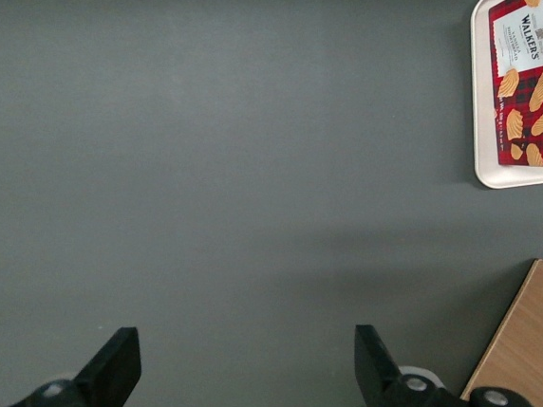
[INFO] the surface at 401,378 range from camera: 10.6 cm.
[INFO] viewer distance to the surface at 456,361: 58.8 cm.
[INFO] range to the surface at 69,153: 54.6 cm.
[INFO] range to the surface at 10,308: 59.1 cm.
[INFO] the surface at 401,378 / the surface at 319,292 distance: 47.6 cm.
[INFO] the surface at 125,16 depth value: 51.3 cm.
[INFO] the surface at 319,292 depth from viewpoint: 57.2 cm.
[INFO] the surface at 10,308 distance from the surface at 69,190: 22.8 cm.
